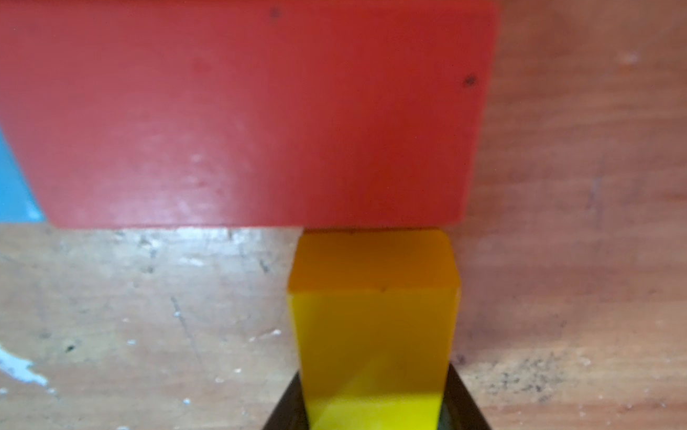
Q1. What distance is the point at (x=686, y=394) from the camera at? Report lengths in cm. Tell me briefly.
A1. Depth: 10.2cm.

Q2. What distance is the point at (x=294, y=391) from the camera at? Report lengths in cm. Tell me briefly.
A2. Depth: 8.5cm.

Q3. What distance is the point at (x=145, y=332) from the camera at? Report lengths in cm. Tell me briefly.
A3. Depth: 9.3cm.

